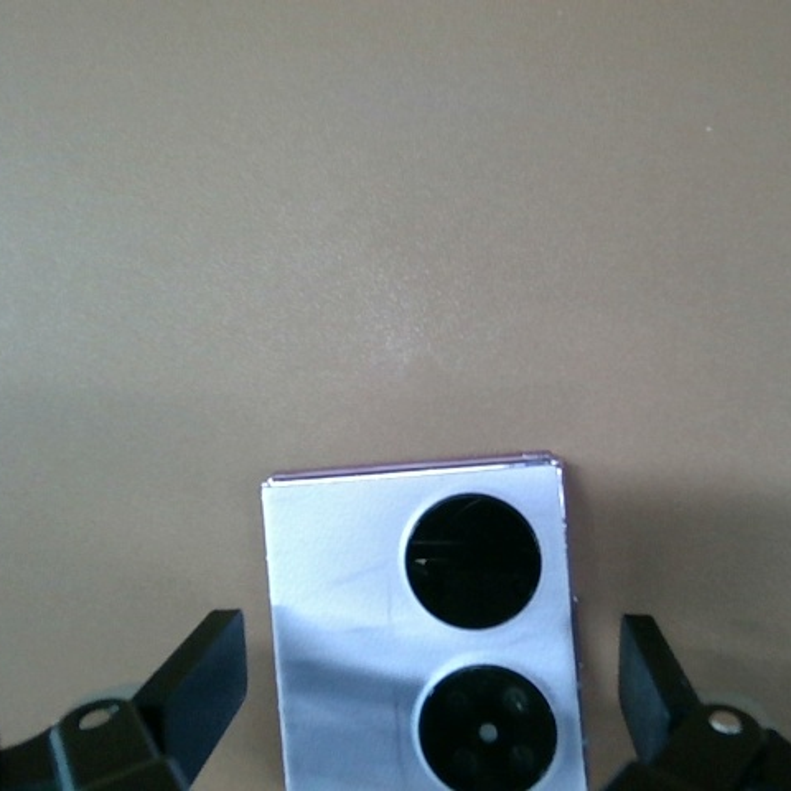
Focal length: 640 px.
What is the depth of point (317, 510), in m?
0.151
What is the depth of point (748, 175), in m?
0.163
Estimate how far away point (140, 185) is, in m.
0.181
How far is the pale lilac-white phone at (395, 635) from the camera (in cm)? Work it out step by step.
Actual span: about 7.1 cm
Opposite edges: (274, 645), (573, 621)
Span in pixels = sqrt((573 - 274)^2 + (645 - 621)^2) = 300 px
Distance = focal length * actual span / span in pixels = 640 * 7.1 / 300 = 15.1 cm
